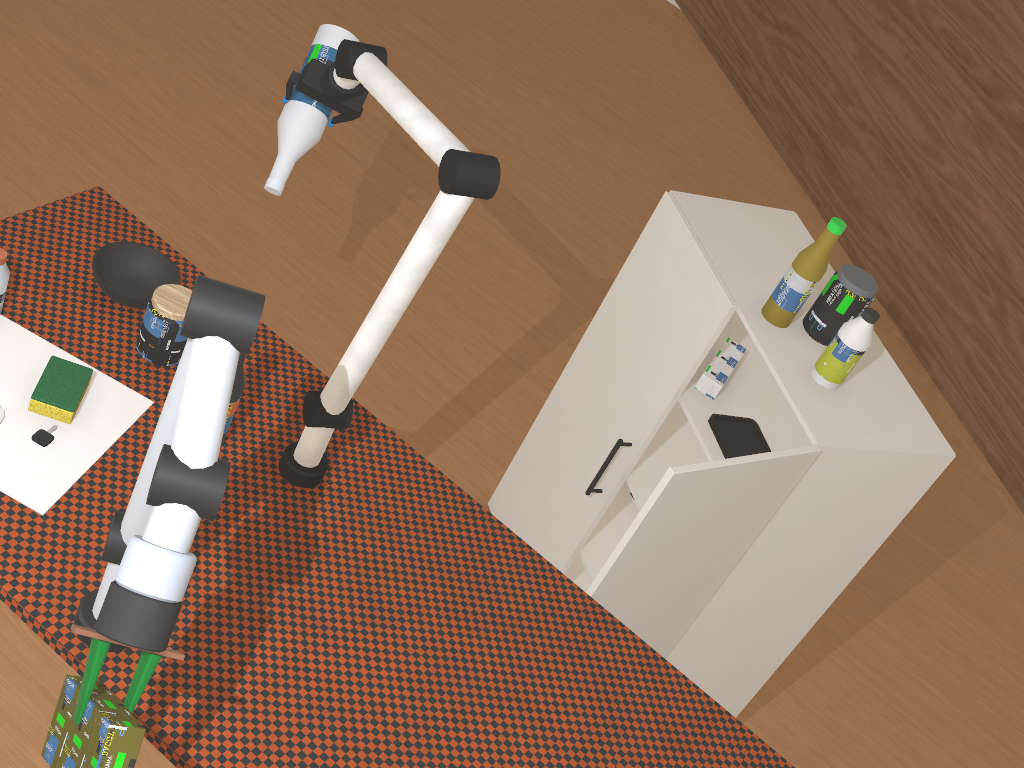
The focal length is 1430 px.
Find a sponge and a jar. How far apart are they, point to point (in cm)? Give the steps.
Sponge: pixel (60, 389), depth ≈ 218.1 cm
Jar: pixel (164, 325), depth ≈ 229.4 cm
Gap in the image plane ≈ 16.6 cm
Depth gap = 229.4 − 218.1 = 11.3 cm
Straight-line distance = √(gap in the image plane² + depth gap²) = √(16.6² + 11.3²) = 20.1 cm
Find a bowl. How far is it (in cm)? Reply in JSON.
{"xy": [132, 272], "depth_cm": 248.3}
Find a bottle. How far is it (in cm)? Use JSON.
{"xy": [304, 112], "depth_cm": 236.7}
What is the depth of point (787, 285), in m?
2.626
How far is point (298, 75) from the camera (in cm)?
228.0
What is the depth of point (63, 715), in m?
1.529
